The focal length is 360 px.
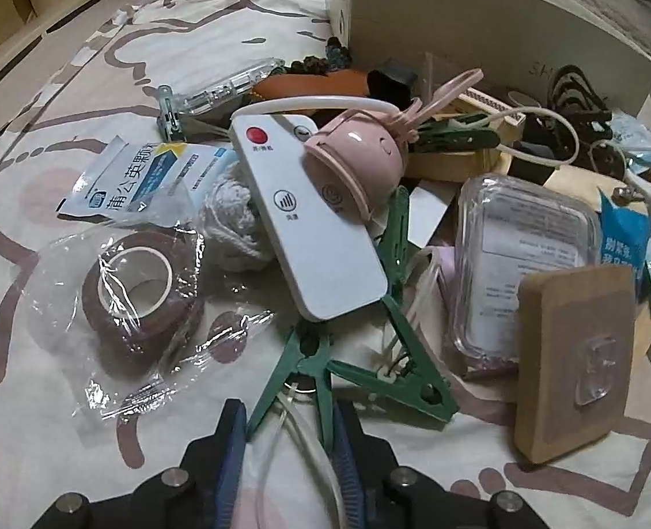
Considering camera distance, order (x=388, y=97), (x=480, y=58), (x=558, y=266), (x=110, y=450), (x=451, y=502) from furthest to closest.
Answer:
1. (x=480, y=58)
2. (x=388, y=97)
3. (x=558, y=266)
4. (x=110, y=450)
5. (x=451, y=502)

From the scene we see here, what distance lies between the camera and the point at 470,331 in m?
0.127

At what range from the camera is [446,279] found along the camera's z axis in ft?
0.496

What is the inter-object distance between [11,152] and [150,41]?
8.49 inches

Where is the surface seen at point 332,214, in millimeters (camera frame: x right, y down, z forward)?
(3, -19, 132)

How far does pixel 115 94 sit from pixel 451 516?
0.333m

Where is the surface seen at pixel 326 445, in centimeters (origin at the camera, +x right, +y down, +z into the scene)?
(0.2, 6.1, 10.8)

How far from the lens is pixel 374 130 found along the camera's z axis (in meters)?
0.139

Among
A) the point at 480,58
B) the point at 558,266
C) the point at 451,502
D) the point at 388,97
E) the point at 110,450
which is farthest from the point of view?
the point at 480,58

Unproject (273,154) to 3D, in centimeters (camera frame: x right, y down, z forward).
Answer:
(-1.9, -4.2, 12.8)

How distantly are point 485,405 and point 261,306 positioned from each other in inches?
3.95

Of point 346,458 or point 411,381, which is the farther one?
point 411,381

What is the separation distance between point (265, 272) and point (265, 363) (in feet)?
0.129

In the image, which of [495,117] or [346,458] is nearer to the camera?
[346,458]

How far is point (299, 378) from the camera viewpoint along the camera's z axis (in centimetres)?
12.2

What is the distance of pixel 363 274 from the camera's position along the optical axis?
12.9cm

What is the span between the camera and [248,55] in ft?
0.956

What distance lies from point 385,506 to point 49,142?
29.2 centimetres

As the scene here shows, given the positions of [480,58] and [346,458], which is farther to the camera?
[480,58]

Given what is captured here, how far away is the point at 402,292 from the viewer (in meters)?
0.143

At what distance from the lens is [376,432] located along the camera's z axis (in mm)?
115

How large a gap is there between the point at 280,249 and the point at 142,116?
0.186 m

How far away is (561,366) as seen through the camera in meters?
0.104
